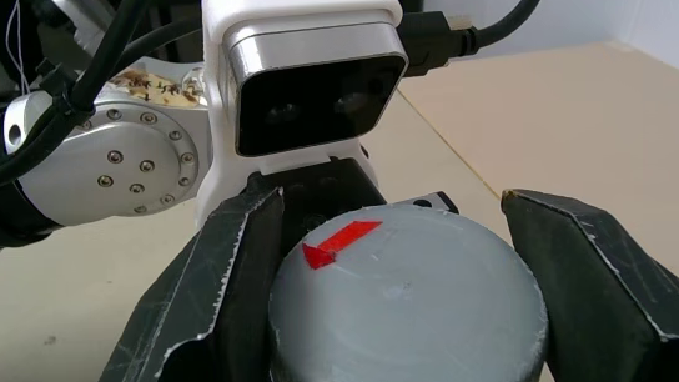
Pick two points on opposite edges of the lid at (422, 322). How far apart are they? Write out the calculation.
Real span ≈ 4.4 cm
Endpoints: (268, 310), (546, 333)
Span in pixels = sqrt((546 - 268)^2 + (333 - 310)^2) = 279 px
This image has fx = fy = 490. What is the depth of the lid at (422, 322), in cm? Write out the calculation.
Distance from the camera = focal length * real span / span in pixels = 490 * 4.4 / 279 = 7.7 cm
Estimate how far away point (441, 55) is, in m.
0.14
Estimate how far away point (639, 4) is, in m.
0.73
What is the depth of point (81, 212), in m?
0.20
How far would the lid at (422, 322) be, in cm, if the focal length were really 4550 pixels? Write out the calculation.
Distance from the camera = focal length * real span / span in pixels = 4550 * 4.4 / 279 = 71.8 cm
